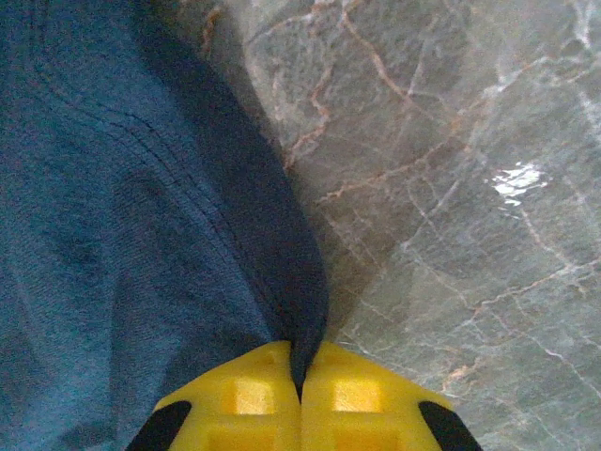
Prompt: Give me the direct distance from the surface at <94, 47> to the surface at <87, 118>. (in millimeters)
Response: roughly 14 mm

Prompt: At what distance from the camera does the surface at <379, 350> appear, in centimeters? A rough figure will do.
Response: Depth: 9 cm.

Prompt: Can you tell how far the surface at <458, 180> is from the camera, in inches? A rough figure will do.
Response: Roughly 3 in from the viewpoint.

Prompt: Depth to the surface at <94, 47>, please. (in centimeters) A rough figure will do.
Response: About 7 cm.

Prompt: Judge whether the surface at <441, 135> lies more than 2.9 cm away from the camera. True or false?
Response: true

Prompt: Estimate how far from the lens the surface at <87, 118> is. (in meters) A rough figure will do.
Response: Maybe 0.07 m.

